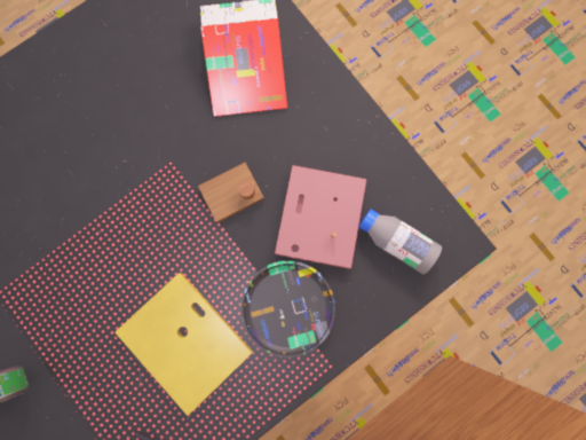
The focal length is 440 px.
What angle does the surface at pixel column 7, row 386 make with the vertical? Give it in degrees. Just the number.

28

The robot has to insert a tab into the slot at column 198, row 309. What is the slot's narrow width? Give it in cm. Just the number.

1.1

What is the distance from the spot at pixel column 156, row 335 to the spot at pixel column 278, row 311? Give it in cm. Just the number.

16.9

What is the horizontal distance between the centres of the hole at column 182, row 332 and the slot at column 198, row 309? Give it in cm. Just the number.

3.6

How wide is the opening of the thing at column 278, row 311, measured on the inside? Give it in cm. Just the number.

12.4

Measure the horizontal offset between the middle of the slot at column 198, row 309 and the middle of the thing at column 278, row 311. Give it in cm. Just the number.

12.3

